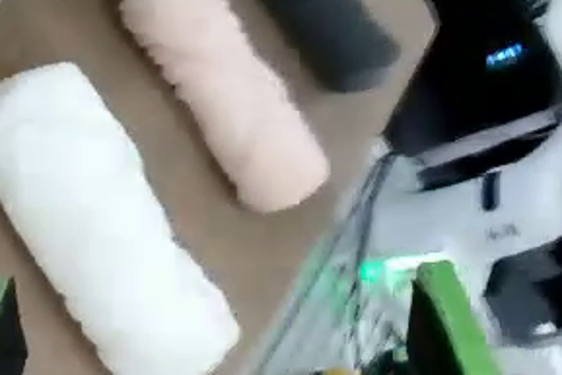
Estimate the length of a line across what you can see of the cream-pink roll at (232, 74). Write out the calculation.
True span ~ 6.5 cm
Edge pixels: (187, 104), (260, 56)
Apparent span = sqrt((260 - 187)**2 + (104 - 56)**2) = 87 px
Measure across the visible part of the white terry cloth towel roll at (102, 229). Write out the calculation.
True span ~ 7.7 cm
Edge pixels: (41, 265), (155, 198)
Apparent span = sqrt((155 - 41)**2 + (265 - 198)**2) = 132 px
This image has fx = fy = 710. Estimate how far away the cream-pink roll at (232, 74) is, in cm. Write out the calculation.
Distance = focal length * true span / apparent span = 710 * 6.5 / 87 = 53.0 cm
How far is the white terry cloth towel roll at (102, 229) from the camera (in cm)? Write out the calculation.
Distance = focal length * true span / apparent span = 710 * 7.7 / 132 = 41.4 cm
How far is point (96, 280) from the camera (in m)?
0.383
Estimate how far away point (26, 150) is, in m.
0.375
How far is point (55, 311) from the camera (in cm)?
41.8
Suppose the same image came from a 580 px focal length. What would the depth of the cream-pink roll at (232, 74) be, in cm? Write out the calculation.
Distance = focal length * true span / apparent span = 580 * 6.5 / 87 = 43.3 cm
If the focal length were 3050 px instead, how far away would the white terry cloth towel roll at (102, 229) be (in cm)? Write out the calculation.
Distance = focal length * true span / apparent span = 3050 * 7.7 / 132 = 177.9 cm
